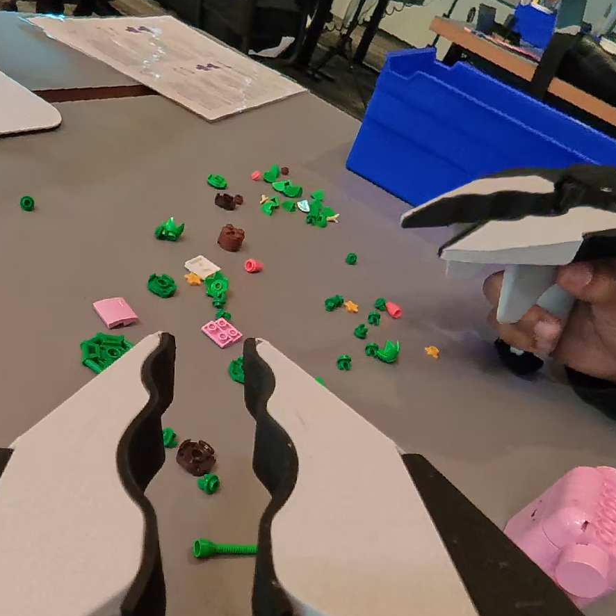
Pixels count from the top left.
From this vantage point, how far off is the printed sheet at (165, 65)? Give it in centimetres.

The camera is 62.6 centimetres from the printed sheet at (165, 65).

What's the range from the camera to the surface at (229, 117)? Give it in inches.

I'd estimate 23.1 inches.

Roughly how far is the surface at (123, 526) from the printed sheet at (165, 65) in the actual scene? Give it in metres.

Looks like 0.634 metres.

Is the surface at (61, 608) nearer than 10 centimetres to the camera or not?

yes

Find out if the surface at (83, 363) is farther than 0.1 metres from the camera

yes

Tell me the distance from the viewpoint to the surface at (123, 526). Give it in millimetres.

I'd say 73 millimetres.

